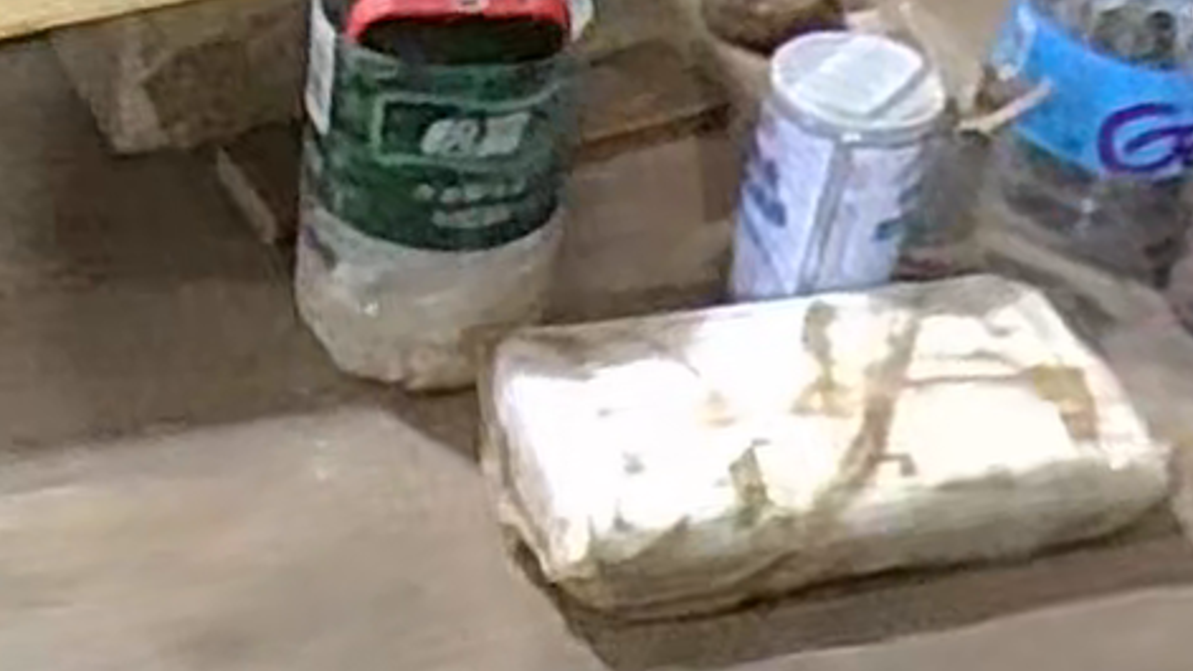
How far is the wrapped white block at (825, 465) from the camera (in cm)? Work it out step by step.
Endpoints: (489, 487), (1136, 408)
Physical span ≈ 24.1 cm
Span in the image = √((1136 - 489)² + (487 - 408)²) = 652 px
Focal length ≈ 1920 px
Distance = focal length · physical span / span in the image = 1920 · 24.1 / 652 = 71.0 cm
